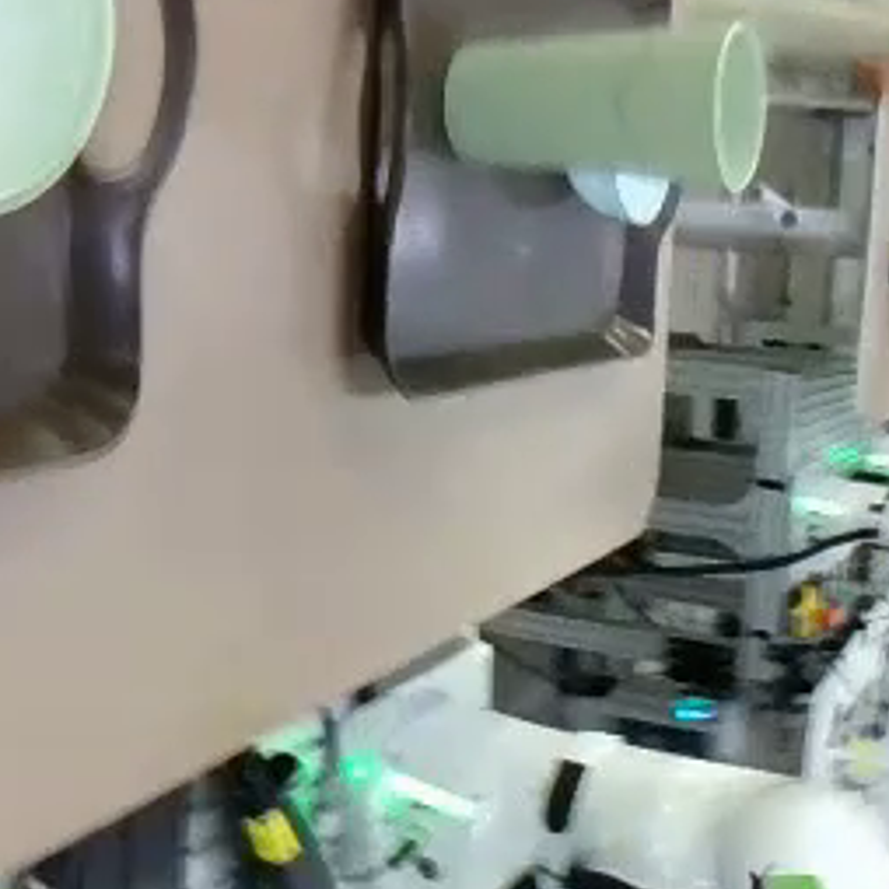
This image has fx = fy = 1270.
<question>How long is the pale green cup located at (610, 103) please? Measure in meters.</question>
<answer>0.177 meters</answer>
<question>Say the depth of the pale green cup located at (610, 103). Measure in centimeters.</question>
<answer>60.9 centimeters</answer>
